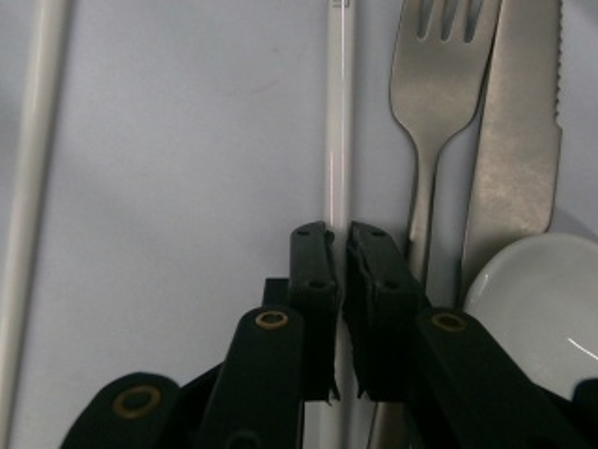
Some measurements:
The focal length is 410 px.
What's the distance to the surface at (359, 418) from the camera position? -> 96 millimeters
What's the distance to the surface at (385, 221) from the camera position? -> 109 millimeters
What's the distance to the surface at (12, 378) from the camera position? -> 119 millimeters
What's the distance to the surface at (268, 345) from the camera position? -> 61 millimeters
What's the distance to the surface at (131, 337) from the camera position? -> 116 millimeters
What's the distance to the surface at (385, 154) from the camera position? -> 108 millimeters
